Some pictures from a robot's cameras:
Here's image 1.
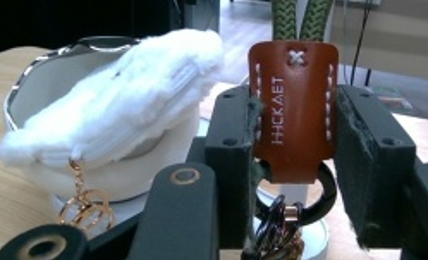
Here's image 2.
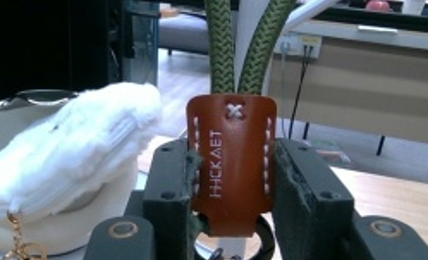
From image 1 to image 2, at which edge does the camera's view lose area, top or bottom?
Bottom.
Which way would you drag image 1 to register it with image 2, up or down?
Down.
